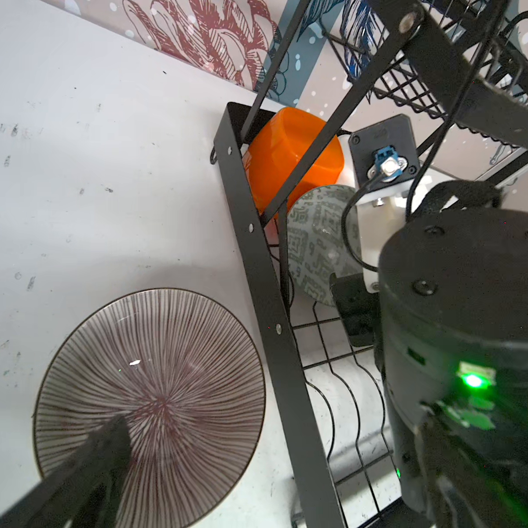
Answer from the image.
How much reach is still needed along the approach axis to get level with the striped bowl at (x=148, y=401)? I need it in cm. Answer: 7.4 centimetres
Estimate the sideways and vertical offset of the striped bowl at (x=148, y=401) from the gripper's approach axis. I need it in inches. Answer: Left: 3.1 inches; down: 3.1 inches
